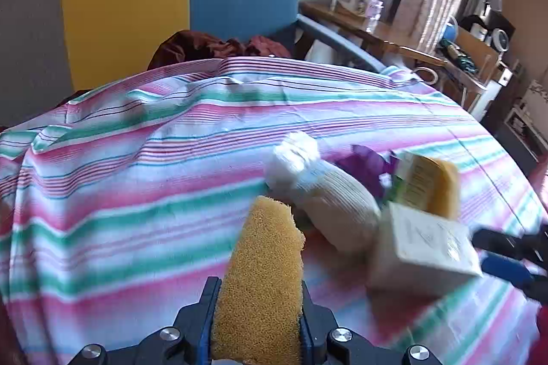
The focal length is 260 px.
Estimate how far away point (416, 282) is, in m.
0.176
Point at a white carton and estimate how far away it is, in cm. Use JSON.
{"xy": [423, 252], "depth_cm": 16.1}
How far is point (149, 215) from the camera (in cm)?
20.3
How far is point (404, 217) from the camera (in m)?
0.178
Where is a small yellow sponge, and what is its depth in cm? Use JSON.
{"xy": [259, 304], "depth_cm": 8.8}
